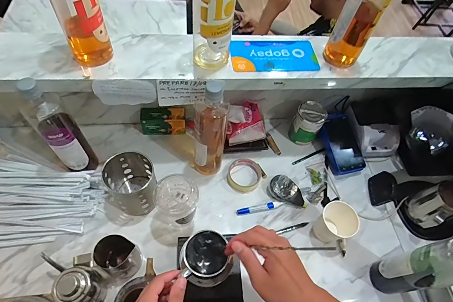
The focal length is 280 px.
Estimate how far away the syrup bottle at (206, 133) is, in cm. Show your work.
Edge pixels: (215, 80), (202, 174)
Real span across the view ≈ 20.8 cm
Apparent span = √((215 - 202)² + (174 - 80)²) = 95 px
Distance from the camera = focal length · real span / apparent span = 280 · 20.8 / 95 = 61.3 cm
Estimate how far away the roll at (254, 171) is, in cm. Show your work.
Edge pixels: (226, 175), (262, 175)
Real span across the view ≈ 9.2 cm
Apparent span = 262 - 226 = 36 px
Distance from the camera = focal length · real span / apparent span = 280 · 9.2 / 36 = 71.6 cm
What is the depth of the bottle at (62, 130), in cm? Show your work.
Edge pixels: (17, 81), (92, 170)
Real span across the view ≈ 24.0 cm
Apparent span = √((92 - 17)² + (170 - 81)²) = 116 px
Distance from the camera = focal length · real span / apparent span = 280 · 24.0 / 116 = 57.9 cm
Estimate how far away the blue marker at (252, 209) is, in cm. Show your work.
Edge pixels: (236, 213), (274, 205)
Real span across the view ≈ 9.3 cm
Apparent span = √((274 - 236)² + (213 - 205)²) = 39 px
Distance from the camera = focal length · real span / apparent span = 280 · 9.3 / 39 = 66.8 cm
